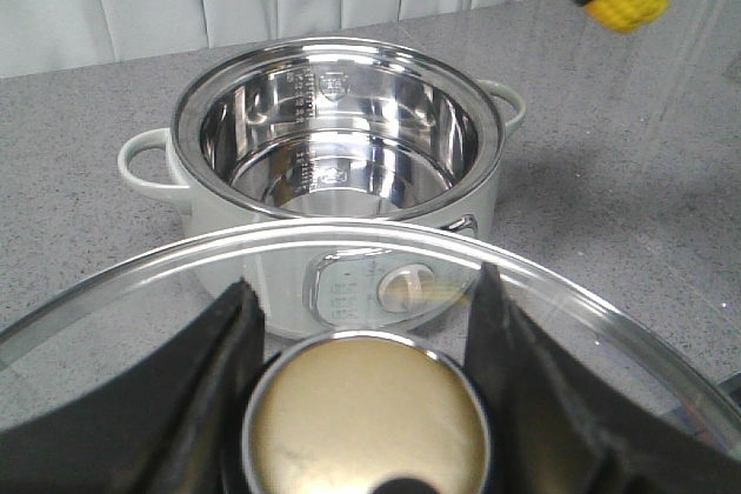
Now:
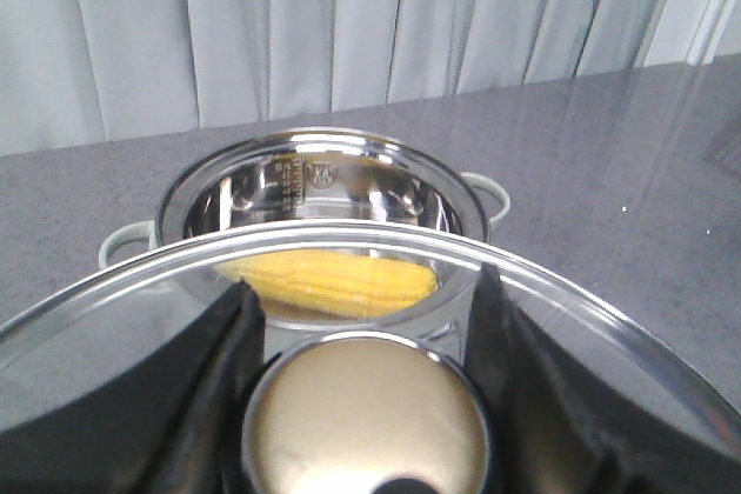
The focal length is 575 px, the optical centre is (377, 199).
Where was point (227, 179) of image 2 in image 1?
[240, 90]
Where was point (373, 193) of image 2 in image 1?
[386, 106]
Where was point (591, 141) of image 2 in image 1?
[609, 54]
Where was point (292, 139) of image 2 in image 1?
[302, 49]
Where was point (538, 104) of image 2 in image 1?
[555, 17]
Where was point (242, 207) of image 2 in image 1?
[257, 121]
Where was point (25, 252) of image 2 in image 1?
[45, 168]
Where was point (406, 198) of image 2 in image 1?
[418, 111]
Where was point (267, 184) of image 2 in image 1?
[280, 99]
